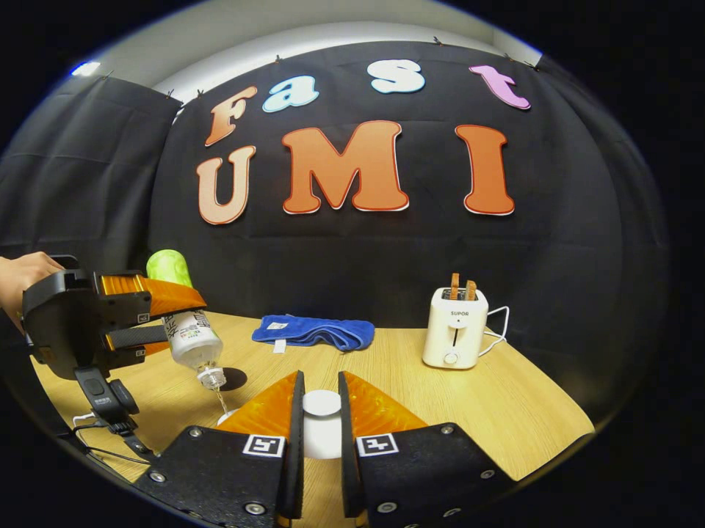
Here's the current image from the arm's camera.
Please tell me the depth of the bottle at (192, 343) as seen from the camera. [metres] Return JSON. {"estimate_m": 0.193}
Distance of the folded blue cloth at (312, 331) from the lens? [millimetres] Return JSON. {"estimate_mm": 567}
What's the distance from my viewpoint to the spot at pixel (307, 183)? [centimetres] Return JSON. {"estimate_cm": 62.6}
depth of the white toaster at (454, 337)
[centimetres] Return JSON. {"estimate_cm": 39.5}
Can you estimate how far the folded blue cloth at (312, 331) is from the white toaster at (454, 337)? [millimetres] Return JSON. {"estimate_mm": 346}
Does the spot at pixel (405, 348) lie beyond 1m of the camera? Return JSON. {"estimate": false}
